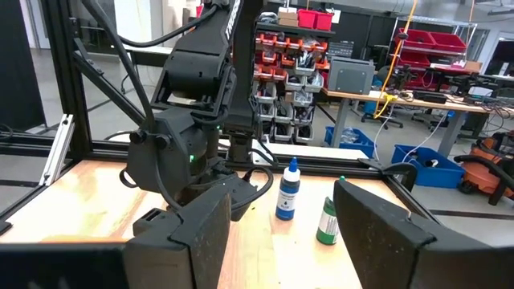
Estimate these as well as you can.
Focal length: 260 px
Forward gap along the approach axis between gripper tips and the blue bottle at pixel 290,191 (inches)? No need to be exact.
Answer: 11
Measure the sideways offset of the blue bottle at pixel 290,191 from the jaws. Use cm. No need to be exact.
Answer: 4 to the right
